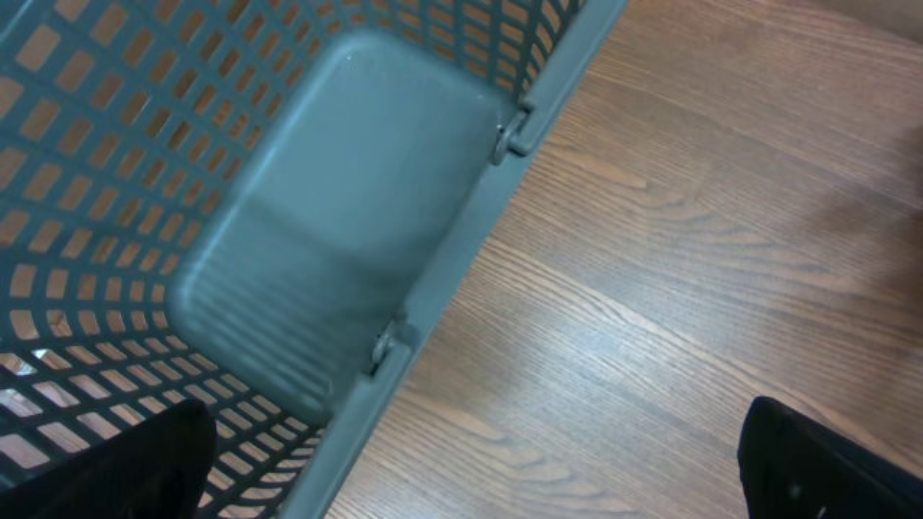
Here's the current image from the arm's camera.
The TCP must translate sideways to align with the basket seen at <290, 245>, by 172 millimetres to the left.
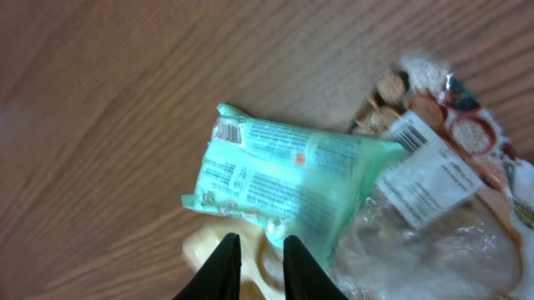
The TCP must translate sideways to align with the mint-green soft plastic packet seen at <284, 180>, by 12 millimetres to the right.
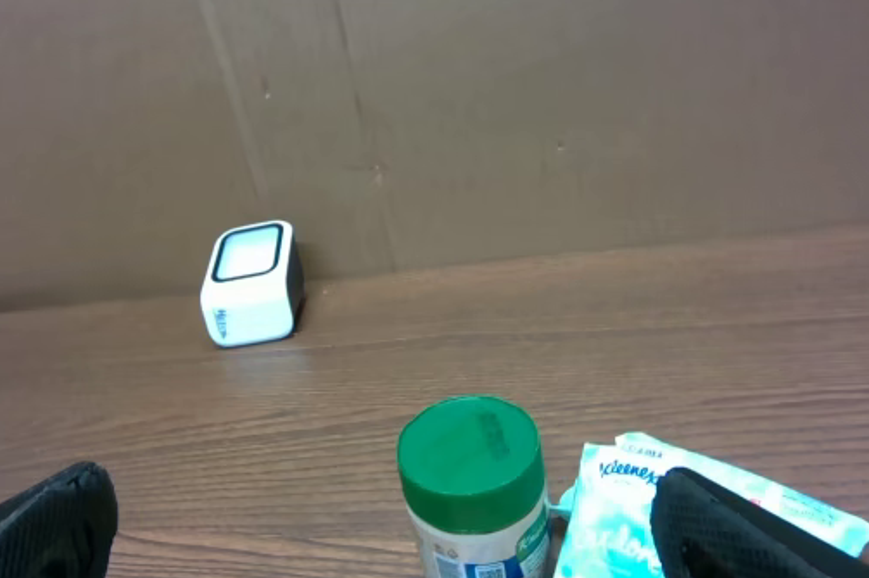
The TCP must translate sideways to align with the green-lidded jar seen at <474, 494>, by 34 millimetres to the right.
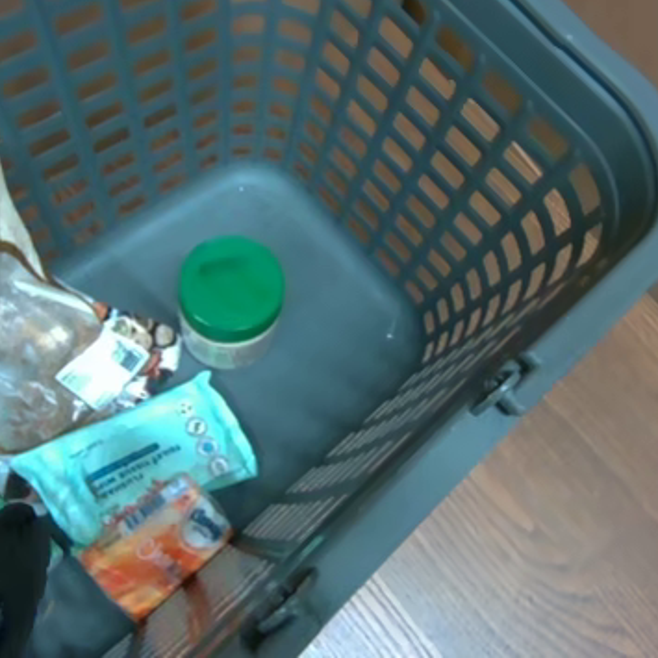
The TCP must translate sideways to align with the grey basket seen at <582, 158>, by 108 millimetres to the right.
